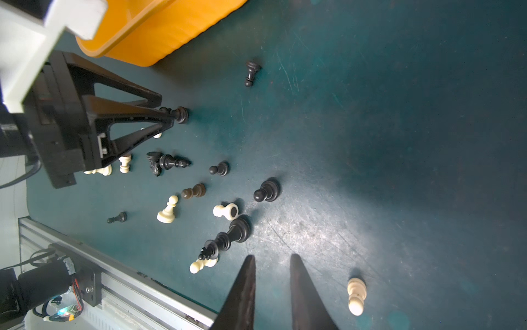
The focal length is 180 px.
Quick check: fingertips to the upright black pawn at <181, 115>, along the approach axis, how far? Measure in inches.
The fingertips would come level with the upright black pawn at <181, 115> after a forward move of 7.0in.
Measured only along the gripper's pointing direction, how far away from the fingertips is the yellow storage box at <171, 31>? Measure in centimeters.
Moving straight along its axis, the tool tip reaches the level of the yellow storage box at <171, 31> after 18.2cm.
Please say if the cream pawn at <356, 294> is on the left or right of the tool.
For alignment with the cream pawn at <356, 294>, the direction of travel is right.
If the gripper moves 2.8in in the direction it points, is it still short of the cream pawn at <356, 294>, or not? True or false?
false
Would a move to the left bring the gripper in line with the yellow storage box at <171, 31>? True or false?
true
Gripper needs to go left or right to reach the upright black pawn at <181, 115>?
To reach the upright black pawn at <181, 115>, the hand has to go left.
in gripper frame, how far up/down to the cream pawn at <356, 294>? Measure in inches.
The TCP, moving up or down in the gripper's own frame to center on the cream pawn at <356, 294>, needs to go 2.9in down.
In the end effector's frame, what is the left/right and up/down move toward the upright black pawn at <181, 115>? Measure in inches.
The sideways and vertical offset from the gripper's axis to the upright black pawn at <181, 115> is 4.5in to the left and 1.2in up.
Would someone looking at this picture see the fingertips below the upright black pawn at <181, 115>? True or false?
True.
